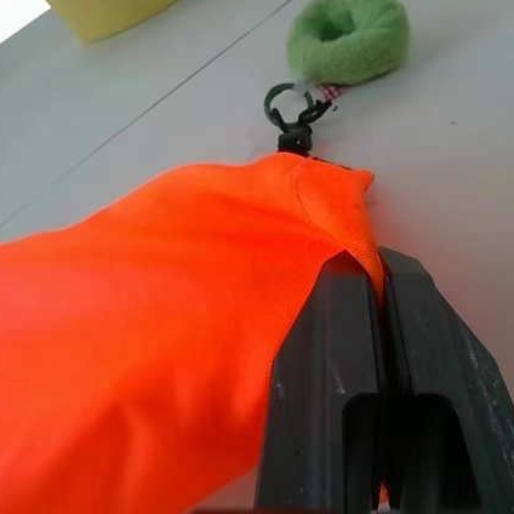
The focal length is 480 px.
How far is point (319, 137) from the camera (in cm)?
21.1
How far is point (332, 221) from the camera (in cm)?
10.0
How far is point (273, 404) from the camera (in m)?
0.062
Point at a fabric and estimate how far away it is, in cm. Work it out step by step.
Position in the image: (344, 41)
Edges: (289, 61), (405, 13)
Size in pixels = √((405 - 289)² + (61 - 13)²) = 126 px
Physical size ≈ 5.8 cm
Distance = focal length · physical size / size in pixels = 480 · 5.8 / 126 = 22.1 cm
